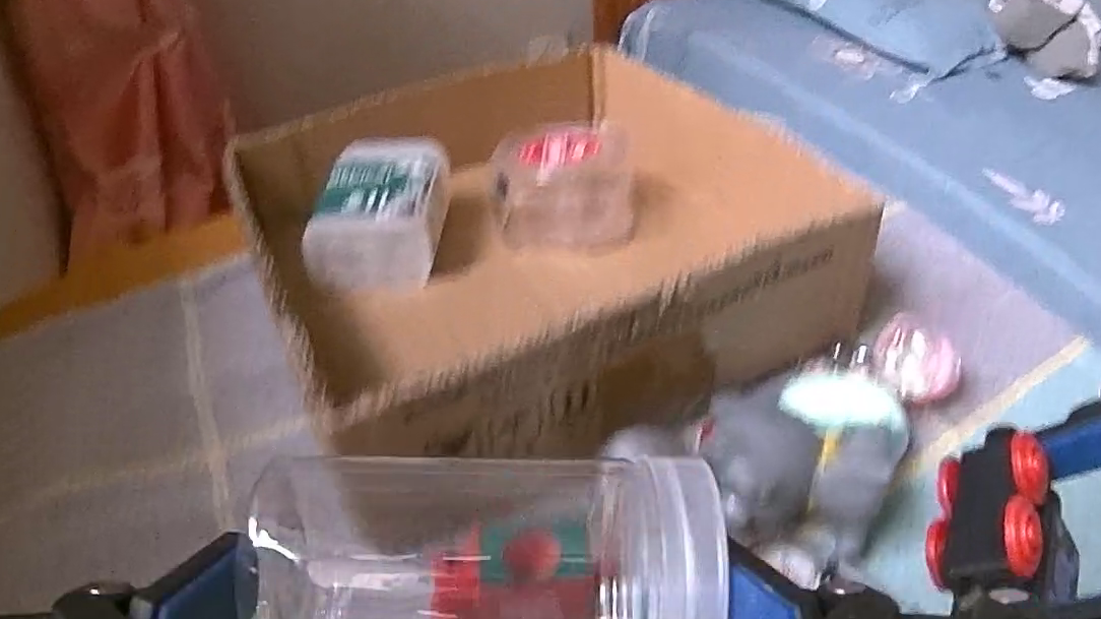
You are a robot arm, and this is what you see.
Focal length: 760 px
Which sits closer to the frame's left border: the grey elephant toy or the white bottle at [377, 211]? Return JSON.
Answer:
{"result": "the white bottle"}
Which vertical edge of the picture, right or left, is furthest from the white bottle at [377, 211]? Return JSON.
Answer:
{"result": "right"}
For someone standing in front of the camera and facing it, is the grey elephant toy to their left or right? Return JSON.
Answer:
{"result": "left"}
